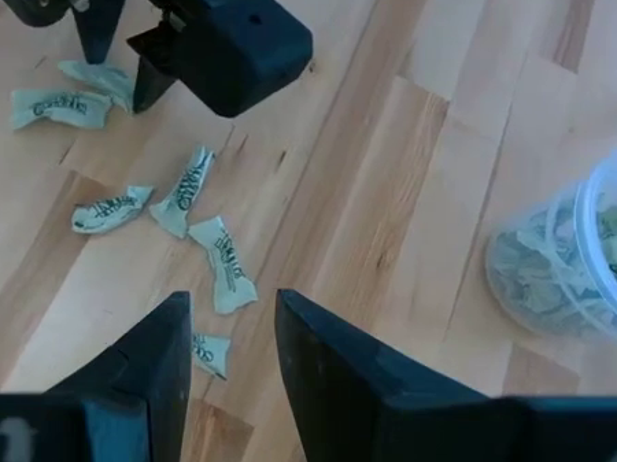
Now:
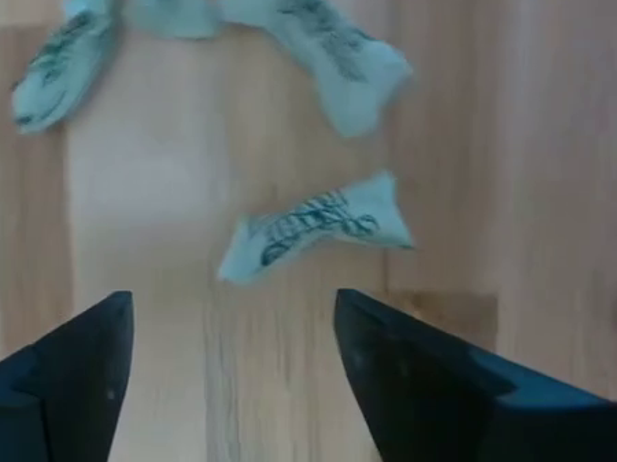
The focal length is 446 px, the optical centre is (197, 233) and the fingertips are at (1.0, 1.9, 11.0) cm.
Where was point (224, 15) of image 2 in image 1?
[190, 232]
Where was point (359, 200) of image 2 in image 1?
[211, 344]
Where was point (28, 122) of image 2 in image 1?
[79, 226]
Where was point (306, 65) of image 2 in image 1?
[214, 272]
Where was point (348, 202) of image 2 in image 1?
[205, 342]
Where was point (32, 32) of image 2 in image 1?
[100, 187]
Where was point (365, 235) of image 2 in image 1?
[205, 361]
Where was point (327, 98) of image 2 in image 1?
[217, 290]
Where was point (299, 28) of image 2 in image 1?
[219, 256]
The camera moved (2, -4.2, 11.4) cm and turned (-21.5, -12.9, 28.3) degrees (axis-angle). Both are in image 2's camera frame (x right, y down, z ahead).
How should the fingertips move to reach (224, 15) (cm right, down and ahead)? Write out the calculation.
In image 1: (190, 232)
Lens distortion: small, but the parallax is too slight for a reliable depth
Depth ≈ 12.5 cm
Right of the camera = (x − centre x) × depth / focal length = (224 − 197) × 12.5 / 446 = 0.8 cm
Down from the camera = (y − centre y) × depth / focal length = (15 − 233) × 12.5 / 446 = -6.1 cm
From the fingertips = (right, down, depth) − fingertips = (0.8, -6.1, 12.5) − (1.0, 1.9, 11.0) = (-0.2, -8.0, 1.5) cm
Between the fingers? no
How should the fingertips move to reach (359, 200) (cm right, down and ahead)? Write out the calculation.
In image 1: (211, 344)
Lens distortion: small
Without the rotation = (211, 344) rotated by (21.5, 12.9, -28.3) degrees = (321, 135)
Parallax in y = 135 − 200 = -65 px
Pixels from centre = 135 − 233 = -98 px
Depth = (focal length × move down − pixels from centre × move ahead) / parallax = (446 × (-4.2) − (-98) × 11.4) / (-65) = (-1873.2 − (-1117.2)) / (-65) = -756 / (-65) = 11.6 cm
Right of the camera = (x − centre x) × depth / focal length = (359 − 197) × 11.6 / 446 = 4.2 cm
Down from the camera = (y − centre y) × depth / focal length = (200 − 233) × 11.6 / 446 = -0.9 cm
From the fingertips = (right, down, depth) − fingertips = (4.2, -0.9, 11.6) − (1.0, 1.9, 11.0) = (3.2, -2.8, 0.6) cm
Between the fingers? no
